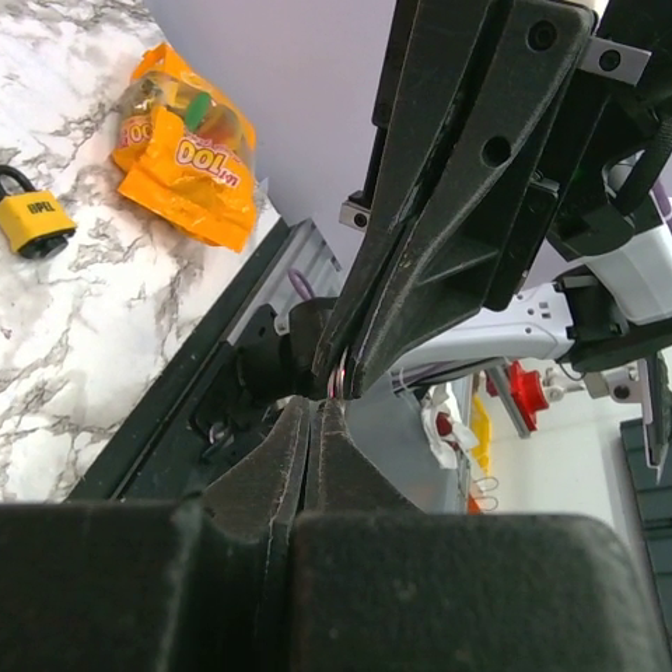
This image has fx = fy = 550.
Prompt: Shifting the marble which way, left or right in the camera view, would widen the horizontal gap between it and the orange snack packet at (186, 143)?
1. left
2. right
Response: 1

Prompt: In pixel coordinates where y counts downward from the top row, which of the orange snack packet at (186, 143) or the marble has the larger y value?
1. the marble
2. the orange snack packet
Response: 1

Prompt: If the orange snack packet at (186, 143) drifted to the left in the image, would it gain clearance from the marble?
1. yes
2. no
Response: 2

